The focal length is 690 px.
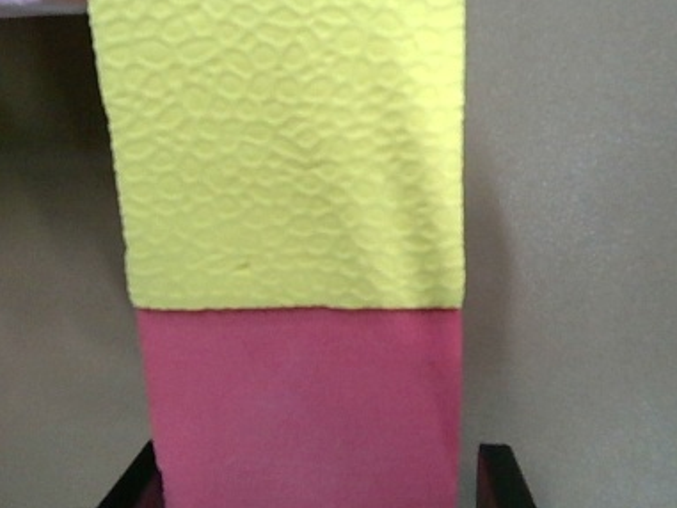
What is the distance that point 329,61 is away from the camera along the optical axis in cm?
10.8

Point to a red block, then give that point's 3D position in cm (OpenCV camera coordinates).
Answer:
(306, 441), at (-0.6, 3.6, 13.4)

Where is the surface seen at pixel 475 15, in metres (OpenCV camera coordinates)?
(0.033, -0.057, 0.161)

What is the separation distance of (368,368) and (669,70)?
0.103 metres

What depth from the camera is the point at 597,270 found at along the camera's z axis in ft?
0.576

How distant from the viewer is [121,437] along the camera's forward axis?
20.5 centimetres

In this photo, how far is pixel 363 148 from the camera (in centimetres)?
11.2

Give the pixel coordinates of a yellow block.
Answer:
(281, 127)

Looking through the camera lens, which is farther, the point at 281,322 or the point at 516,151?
the point at 516,151

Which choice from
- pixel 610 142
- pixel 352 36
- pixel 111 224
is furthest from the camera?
pixel 111 224

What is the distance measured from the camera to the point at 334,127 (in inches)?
4.39

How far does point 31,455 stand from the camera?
21.0 centimetres

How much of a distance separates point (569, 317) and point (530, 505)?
0.065m

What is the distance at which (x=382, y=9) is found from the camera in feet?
0.345

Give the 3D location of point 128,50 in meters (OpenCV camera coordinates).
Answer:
(-0.034, -0.033, 0.112)

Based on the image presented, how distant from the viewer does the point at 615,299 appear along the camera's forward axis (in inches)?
6.98

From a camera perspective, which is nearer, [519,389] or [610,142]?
[610,142]

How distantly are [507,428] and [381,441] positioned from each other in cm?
7.2

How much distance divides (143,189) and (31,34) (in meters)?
0.083
